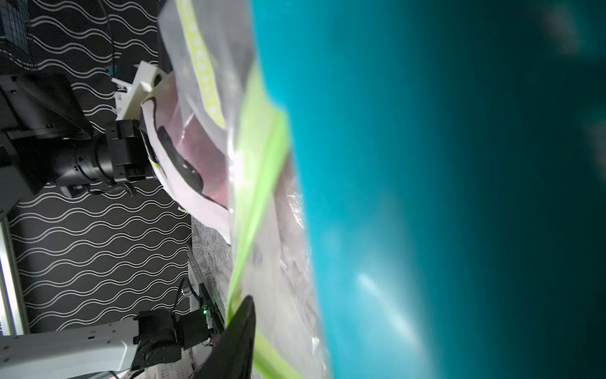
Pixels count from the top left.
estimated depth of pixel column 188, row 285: 24 in.
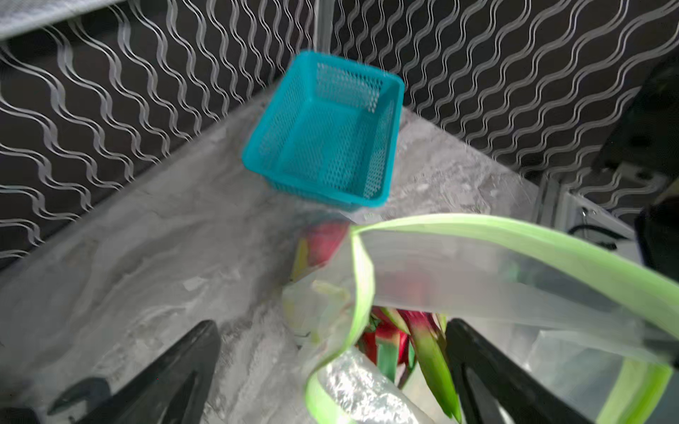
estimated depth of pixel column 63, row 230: 16 in.
